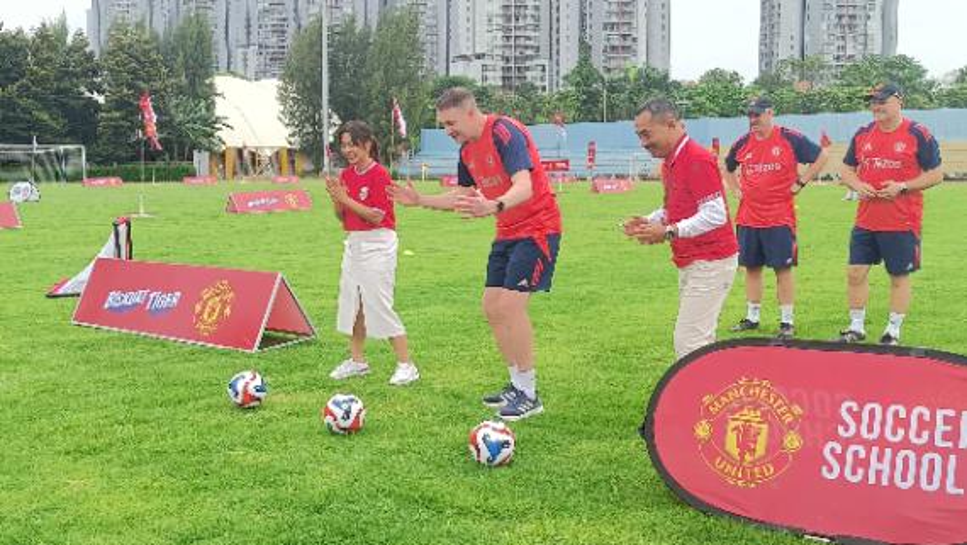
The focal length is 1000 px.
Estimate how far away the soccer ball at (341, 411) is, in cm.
642.2
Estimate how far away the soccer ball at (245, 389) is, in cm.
709.8
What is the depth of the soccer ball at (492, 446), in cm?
574.6
